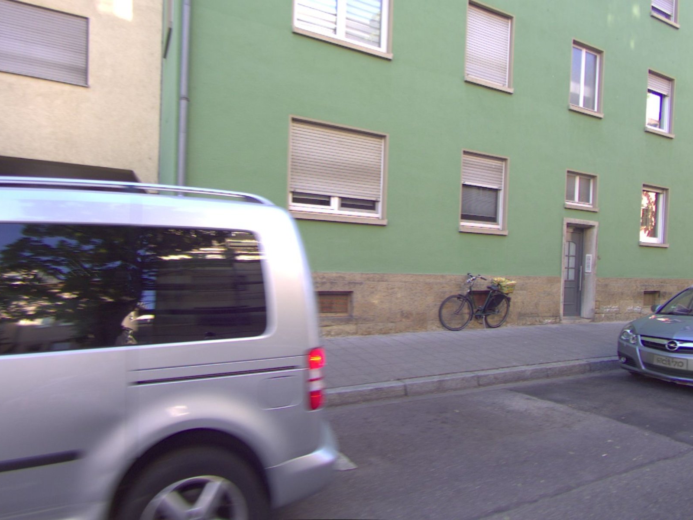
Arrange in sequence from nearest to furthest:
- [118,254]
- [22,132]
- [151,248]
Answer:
[118,254] → [151,248] → [22,132]

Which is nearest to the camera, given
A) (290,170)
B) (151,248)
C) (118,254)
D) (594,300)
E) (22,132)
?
(118,254)

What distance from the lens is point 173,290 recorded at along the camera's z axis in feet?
6.63

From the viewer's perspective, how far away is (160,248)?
203 cm

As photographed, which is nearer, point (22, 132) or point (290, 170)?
point (290, 170)

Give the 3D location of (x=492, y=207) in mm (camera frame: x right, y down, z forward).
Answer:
(3238, -1127, 9573)

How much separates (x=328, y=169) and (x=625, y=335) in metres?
5.28

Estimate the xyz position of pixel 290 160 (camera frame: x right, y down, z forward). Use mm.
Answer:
(-947, -1624, 7220)

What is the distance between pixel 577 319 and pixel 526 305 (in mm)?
1827

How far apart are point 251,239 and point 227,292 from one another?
286 millimetres

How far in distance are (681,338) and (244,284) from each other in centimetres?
604

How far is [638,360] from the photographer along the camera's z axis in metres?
5.96

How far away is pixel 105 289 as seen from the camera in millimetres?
2070

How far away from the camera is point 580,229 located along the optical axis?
436 inches

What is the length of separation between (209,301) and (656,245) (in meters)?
14.0

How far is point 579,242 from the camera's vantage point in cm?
1108

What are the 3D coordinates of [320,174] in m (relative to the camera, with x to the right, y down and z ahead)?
(-0.46, -1.44, 7.51)

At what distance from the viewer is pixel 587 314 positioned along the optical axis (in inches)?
430

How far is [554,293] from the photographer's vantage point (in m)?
10.3

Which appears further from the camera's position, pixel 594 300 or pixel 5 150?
pixel 594 300

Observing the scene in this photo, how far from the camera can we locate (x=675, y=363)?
18.3 ft

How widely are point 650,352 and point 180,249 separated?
6.34 metres

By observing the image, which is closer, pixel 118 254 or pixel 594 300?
pixel 118 254
